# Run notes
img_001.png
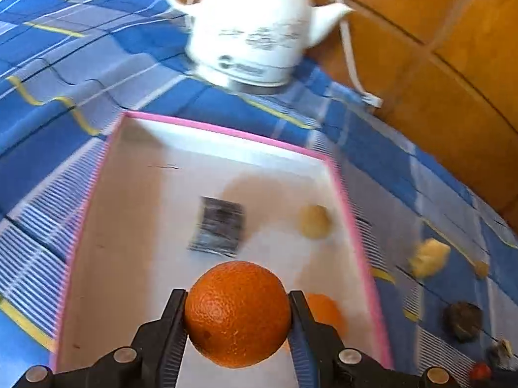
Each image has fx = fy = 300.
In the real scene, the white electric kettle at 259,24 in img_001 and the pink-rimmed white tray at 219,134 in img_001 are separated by 6.3 inches, point to point.
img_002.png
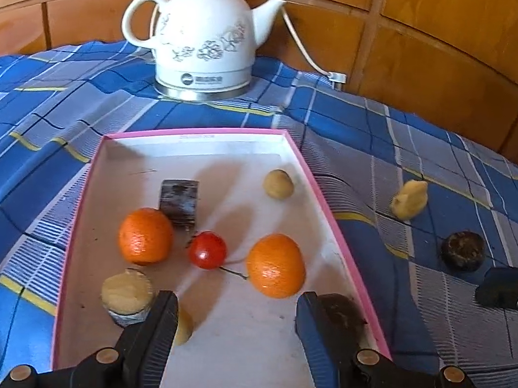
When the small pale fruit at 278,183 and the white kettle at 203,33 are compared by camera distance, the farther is the white kettle.
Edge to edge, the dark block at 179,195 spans 1.1 inches.
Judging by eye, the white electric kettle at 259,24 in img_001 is 11.3 inches from the camera.
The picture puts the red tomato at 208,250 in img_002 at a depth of 7.8 inches.
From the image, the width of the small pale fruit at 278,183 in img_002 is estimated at 1.1 inches.
